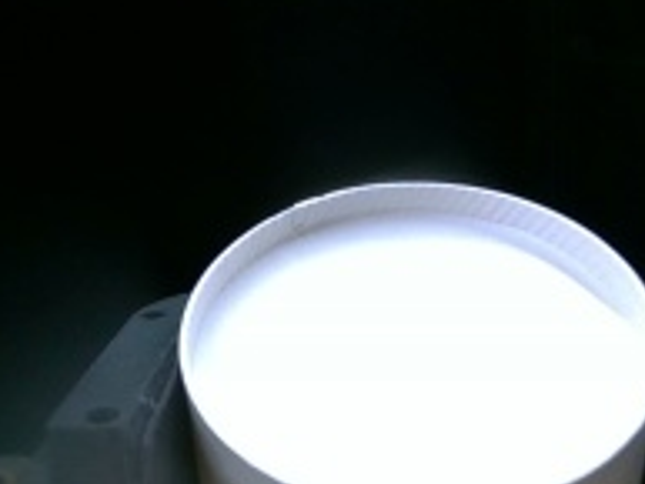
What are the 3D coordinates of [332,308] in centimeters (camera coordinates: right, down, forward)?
(0.1, 0.8, 8.5)

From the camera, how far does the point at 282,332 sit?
0.270 ft

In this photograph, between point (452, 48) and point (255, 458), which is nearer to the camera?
point (255, 458)

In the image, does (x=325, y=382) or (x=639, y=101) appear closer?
(x=325, y=382)

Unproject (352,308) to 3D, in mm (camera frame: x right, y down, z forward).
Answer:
(4, 8, 85)

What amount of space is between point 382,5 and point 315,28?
13.8 cm

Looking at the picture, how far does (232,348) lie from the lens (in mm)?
80

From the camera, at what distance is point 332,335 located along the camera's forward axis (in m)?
0.081

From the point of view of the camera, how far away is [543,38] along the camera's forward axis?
1377 millimetres

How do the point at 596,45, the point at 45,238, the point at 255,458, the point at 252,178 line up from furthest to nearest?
the point at 596,45 → the point at 252,178 → the point at 45,238 → the point at 255,458

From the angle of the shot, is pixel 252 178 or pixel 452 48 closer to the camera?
pixel 252 178

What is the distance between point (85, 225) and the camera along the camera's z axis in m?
1.105

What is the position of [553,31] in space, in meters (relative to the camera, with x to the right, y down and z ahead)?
(0.426, -0.387, 1.355)

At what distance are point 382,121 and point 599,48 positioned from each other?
16.95 inches

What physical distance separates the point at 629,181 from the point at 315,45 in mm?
648

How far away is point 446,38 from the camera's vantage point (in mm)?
1367

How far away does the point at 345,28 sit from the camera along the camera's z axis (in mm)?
1282

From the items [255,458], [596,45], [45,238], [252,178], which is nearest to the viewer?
[255,458]

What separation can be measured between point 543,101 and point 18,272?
98.0 cm

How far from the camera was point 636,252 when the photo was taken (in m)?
1.415

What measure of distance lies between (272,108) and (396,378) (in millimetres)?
1181

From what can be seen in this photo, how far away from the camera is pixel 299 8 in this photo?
124.0 cm

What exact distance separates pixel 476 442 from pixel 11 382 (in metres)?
1.137
